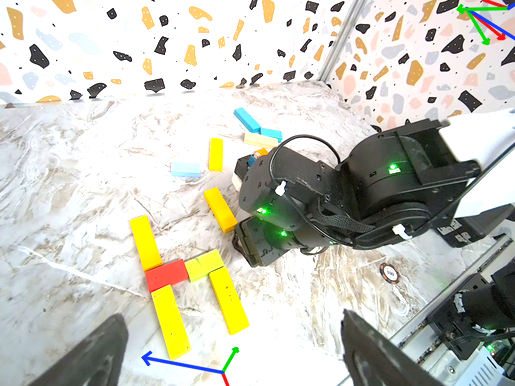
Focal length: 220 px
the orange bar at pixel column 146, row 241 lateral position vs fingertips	0.143 metres to the left.
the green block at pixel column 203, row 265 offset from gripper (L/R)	0.048 metres to the left.
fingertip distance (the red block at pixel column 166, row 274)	0.268 metres.
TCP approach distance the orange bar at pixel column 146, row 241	0.229 metres.
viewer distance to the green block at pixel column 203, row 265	0.356 metres.
